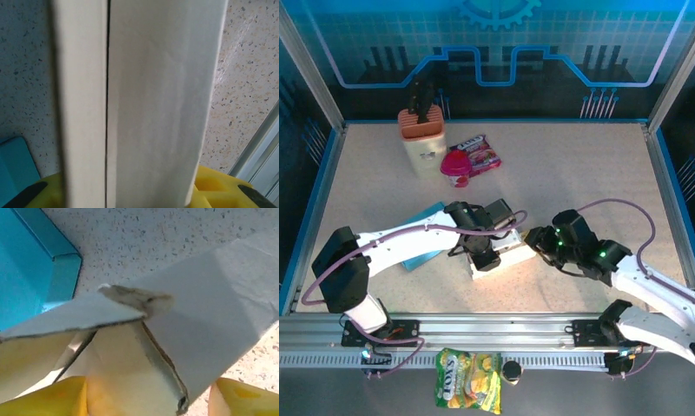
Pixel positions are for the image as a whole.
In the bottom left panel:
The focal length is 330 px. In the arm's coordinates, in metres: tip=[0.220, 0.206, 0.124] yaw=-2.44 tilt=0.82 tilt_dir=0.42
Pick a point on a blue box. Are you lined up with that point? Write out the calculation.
Blue box: at (28, 259)
Spot straight below the gripper: (151, 395)
Offset right in the picture ~ -0.259 m
Offset up in the picture ~ -0.009 m (as if seen from straight overhead; perspective puts the point's pixel above the landing spot)
Picture right, in the arm's axes = (cos(yaw), sin(yaw)) = (cos(-2.44), sin(-2.44)) = (-0.764, -0.645)
Picture up, in the arm's axes = (-sin(yaw), cos(yaw)) = (0.645, -0.764)
Move = offset right * picture right + offset up * picture up = -0.259 * (-0.764, -0.645) + (-0.009) * (0.645, -0.764) = (0.192, 0.174) m
Goal = tip + move = (0.220, 0.206) + (0.192, 0.174) = (0.412, 0.380) m
Distance to move = sqrt(0.192**2 + 0.174**2) = 0.259 m
Lined up (within 0.02 m)? 0.259 >= 0.02, so no
